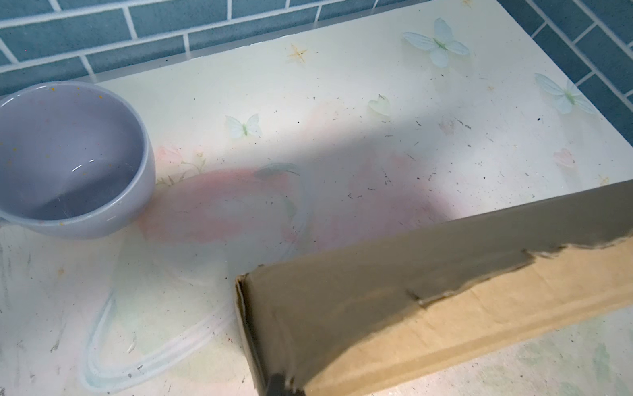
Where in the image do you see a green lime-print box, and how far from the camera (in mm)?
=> not in view
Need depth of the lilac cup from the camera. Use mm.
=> 233 millimeters
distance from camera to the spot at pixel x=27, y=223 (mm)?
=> 159 millimeters
